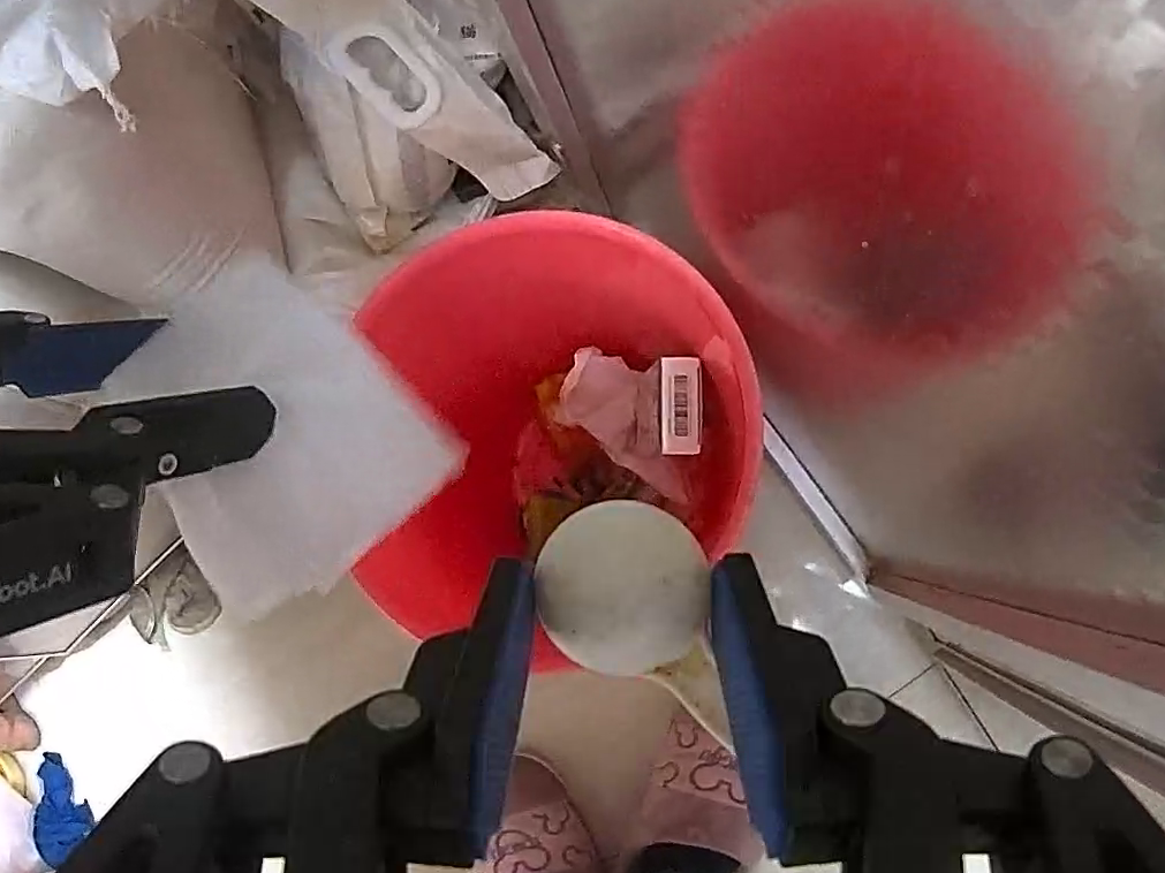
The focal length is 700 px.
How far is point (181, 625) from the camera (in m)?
0.583
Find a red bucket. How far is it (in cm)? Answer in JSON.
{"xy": [445, 361], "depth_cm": 41.2}
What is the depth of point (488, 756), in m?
0.073
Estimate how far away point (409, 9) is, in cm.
32.4
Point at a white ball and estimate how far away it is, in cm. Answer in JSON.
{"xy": [618, 614], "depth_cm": 11.9}
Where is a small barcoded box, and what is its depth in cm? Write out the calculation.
Position in the image: (683, 405)
Edge pixels: (681, 357), (681, 456)
Span in the image = 456 - 357 = 99 px
True span ≈ 5.7 cm
Depth = focal length · true span / span in the image = 700 · 5.7 / 99 = 40.3 cm
